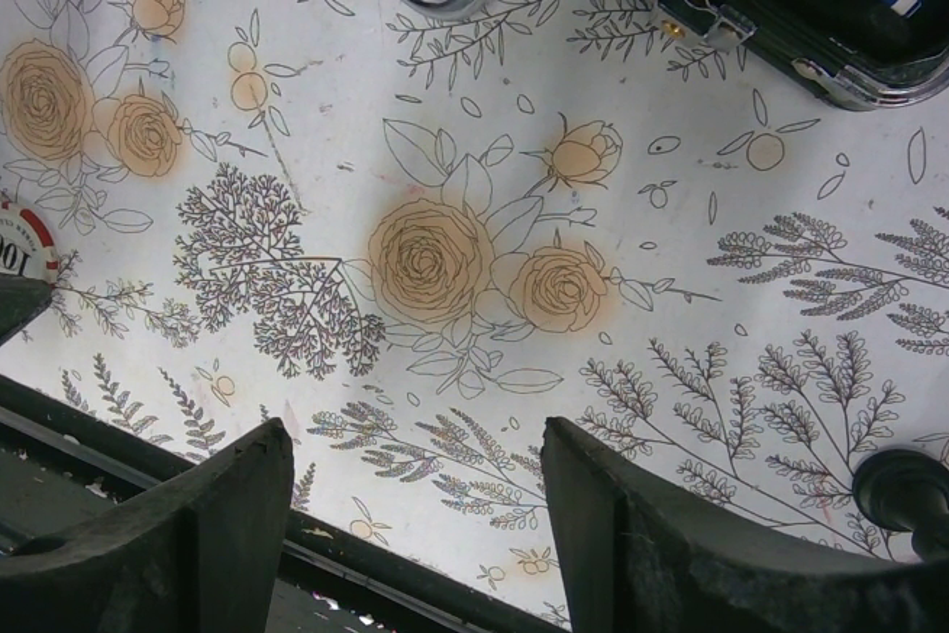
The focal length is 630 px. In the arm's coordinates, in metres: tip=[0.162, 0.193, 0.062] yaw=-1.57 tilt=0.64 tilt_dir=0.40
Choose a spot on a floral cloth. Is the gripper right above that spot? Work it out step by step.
Floral cloth: pixel (429, 232)
Going straight down, the gripper lands at: (469, 361)
Error right in the image ≈ -0.013 m
Error up in the image ≈ 0.041 m
Image right, in the arm's axes = (cos(yaw), sin(yaw)) = (cos(-1.57), sin(-1.57)) = (0.001, -1.000)
Image up, in the arm's axes = (-sin(yaw), cos(yaw)) = (1.000, 0.001)
Move = error right * image right + error up * image up = -0.013 * (0.001, -1.000) + 0.041 * (1.000, 0.001) = (0.041, 0.013) m
New position = tip + move = (0.162, 0.193) + (0.041, 0.013) = (0.203, 0.206) m
Distance to move = sqrt(0.041^2 + 0.013^2) = 0.043 m
Lined up (within 0.02 m)? 0.043 >= 0.02, so no
